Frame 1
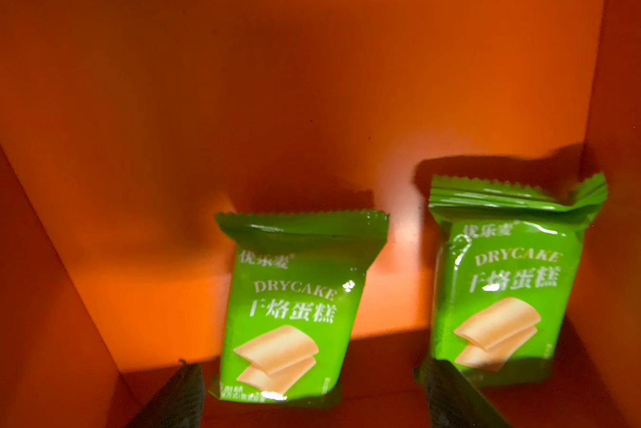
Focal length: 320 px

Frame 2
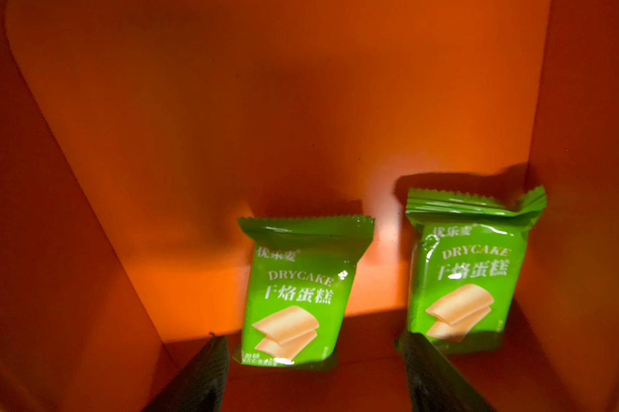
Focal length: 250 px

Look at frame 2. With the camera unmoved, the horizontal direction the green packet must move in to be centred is left.
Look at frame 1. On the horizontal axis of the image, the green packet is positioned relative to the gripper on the right.
